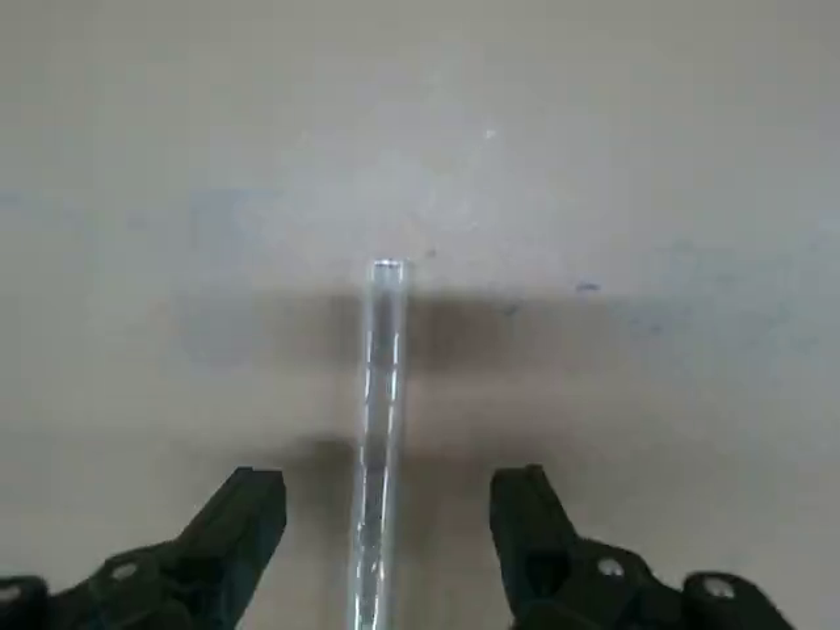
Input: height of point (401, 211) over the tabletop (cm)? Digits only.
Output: 0.0
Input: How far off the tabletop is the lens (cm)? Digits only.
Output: 19.8
